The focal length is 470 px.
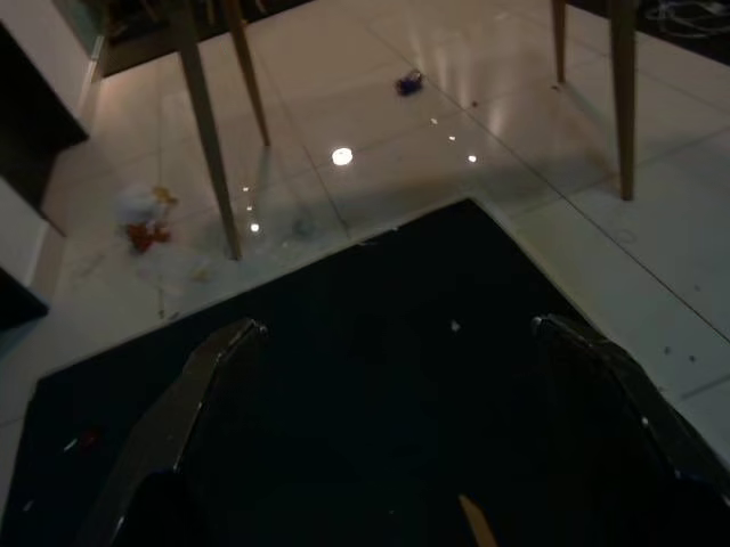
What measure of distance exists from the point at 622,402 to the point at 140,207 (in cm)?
150.0

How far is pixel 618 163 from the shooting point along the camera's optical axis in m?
1.101

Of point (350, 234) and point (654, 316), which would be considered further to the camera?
point (350, 234)

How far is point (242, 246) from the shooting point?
1281mm

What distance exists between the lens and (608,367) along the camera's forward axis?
0.270ft

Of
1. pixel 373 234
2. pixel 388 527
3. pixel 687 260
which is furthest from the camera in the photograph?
pixel 373 234

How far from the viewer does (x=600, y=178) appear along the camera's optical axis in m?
1.172

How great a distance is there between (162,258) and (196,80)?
0.569 metres

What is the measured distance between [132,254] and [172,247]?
0.426ft

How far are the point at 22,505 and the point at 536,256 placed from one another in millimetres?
1182

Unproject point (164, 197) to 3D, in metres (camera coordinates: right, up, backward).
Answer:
(-0.642, 0.233, -1.470)

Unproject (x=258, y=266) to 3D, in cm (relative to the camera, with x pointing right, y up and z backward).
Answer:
(-28.8, 1.5, -122.0)

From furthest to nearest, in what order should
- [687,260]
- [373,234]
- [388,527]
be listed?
[373,234]
[687,260]
[388,527]

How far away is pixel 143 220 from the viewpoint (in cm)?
137.5

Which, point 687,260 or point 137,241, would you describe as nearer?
point 687,260

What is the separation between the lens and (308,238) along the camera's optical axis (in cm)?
124.8

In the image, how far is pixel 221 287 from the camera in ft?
3.932

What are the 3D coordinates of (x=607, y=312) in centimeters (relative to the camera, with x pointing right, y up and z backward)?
(47.4, -8.2, -93.2)

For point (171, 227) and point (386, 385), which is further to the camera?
point (171, 227)

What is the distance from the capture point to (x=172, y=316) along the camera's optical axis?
1.172 meters

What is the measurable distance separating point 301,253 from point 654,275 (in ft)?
2.640

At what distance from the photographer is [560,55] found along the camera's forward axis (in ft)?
4.573

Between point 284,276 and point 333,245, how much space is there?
14.8cm
